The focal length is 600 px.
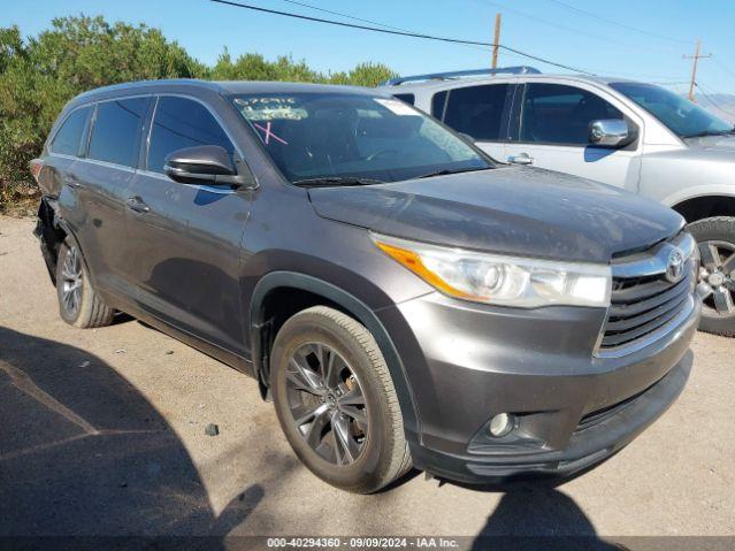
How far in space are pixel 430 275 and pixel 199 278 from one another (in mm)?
1461

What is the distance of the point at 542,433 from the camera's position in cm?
214

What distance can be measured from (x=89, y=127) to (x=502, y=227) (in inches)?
137

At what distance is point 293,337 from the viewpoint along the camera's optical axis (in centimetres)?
264

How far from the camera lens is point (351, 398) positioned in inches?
98.0

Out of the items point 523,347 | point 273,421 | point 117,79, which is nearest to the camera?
point 523,347

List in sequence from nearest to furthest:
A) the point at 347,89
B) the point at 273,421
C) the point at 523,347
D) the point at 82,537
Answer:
the point at 523,347 < the point at 82,537 < the point at 273,421 < the point at 347,89

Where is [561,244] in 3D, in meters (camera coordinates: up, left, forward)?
(0.11, -0.70, 2.16)

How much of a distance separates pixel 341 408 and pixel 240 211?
3.40ft

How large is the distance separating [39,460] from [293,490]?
1.33 meters

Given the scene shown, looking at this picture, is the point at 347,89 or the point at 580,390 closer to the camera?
the point at 580,390

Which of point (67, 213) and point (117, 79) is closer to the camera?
point (67, 213)

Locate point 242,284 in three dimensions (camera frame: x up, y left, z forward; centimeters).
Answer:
(-4, 59, 281)

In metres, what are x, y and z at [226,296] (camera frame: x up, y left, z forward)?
(-0.10, 0.70, 2.95)

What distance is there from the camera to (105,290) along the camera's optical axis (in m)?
4.15

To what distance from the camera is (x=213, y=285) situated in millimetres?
3021

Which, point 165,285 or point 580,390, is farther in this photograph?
point 165,285

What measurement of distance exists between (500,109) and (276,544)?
15.2 feet

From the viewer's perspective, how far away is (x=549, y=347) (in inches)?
81.4

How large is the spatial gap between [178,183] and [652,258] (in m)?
2.34

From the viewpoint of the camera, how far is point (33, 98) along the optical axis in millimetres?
10444

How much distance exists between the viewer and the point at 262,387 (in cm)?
303

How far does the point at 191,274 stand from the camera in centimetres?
315
